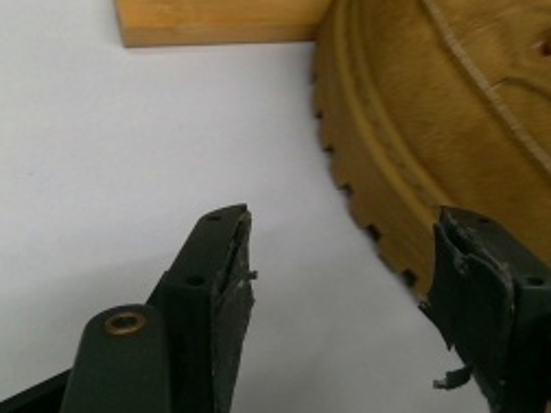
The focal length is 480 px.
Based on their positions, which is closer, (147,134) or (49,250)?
(49,250)

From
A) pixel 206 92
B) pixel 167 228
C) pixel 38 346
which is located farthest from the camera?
pixel 206 92

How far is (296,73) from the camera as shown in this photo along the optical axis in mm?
218

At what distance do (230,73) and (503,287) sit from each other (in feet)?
0.533

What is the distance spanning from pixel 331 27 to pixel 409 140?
69mm

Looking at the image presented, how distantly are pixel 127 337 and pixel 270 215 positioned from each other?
0.109m

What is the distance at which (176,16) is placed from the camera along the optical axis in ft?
0.677

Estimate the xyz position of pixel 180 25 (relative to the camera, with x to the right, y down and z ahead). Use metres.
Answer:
(-0.040, -0.076, 0.205)

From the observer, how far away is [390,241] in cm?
16.7

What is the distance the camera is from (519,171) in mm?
137

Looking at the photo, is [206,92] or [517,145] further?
[206,92]

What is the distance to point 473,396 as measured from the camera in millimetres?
150

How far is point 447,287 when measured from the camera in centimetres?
9.4

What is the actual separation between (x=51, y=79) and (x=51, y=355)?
10.7cm

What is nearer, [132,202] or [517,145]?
[517,145]

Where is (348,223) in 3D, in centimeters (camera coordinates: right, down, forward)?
(2.8, 0.7, 17.8)

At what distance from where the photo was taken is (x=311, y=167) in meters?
0.190

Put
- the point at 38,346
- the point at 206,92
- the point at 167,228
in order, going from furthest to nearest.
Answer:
the point at 206,92
the point at 167,228
the point at 38,346

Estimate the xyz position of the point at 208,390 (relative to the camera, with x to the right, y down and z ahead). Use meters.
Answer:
(-0.010, 0.029, 0.075)

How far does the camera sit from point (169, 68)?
202 millimetres

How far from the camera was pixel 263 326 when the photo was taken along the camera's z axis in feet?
0.491

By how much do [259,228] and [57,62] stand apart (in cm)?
10.5

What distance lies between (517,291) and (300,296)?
3.64 inches
